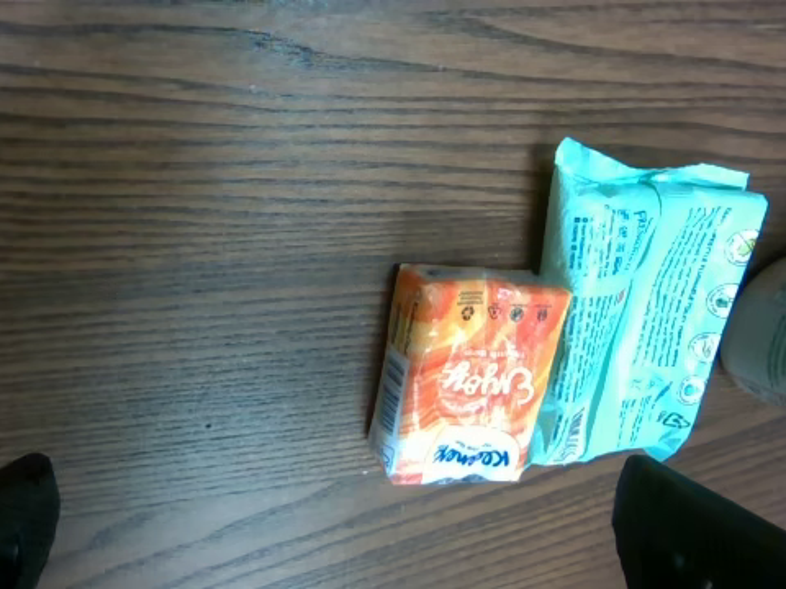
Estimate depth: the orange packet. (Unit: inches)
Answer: Roughly 6.6 inches
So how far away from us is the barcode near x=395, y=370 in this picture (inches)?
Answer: Roughly 7.0 inches
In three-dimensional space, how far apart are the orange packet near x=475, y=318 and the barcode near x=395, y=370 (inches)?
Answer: Roughly 1.3 inches
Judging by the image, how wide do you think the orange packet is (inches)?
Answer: Roughly 2.2 inches
